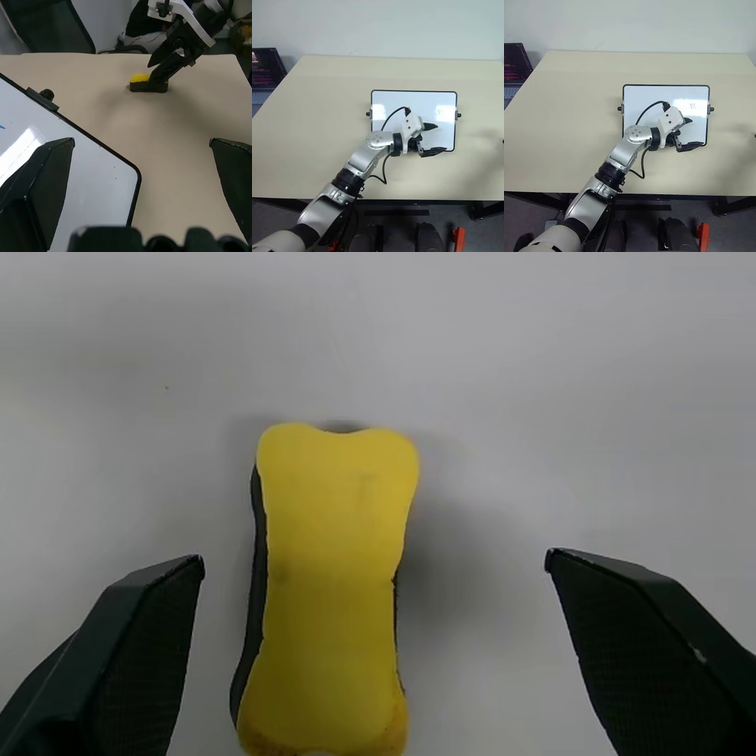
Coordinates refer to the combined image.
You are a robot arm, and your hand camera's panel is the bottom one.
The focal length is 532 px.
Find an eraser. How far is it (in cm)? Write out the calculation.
Position in the image: (324, 593)
Edge pixels: (316, 753), (334, 431)
Size in the image = √((334 − 316)² + (753 − 431)²) = 323 px
Physical size ≈ 7.0 cm
Distance from the camera = focal length × physical size ÷ size in the image = 532 × 7.0 ÷ 323 = 11.5 cm
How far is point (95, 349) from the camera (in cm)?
14.1
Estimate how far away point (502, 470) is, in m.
0.144
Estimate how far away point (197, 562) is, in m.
0.105
